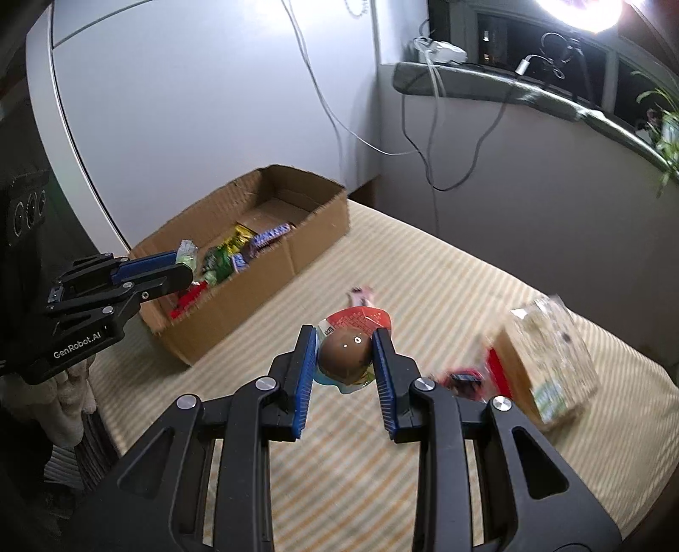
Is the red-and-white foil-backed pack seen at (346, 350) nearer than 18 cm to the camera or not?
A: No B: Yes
B

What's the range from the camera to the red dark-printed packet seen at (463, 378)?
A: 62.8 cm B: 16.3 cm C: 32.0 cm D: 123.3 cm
B

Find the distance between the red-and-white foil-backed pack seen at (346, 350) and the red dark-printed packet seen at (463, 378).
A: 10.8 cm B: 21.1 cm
A

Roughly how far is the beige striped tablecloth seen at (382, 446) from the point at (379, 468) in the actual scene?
1.8 cm

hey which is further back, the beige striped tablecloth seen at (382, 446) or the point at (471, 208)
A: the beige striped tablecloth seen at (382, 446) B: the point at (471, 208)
B

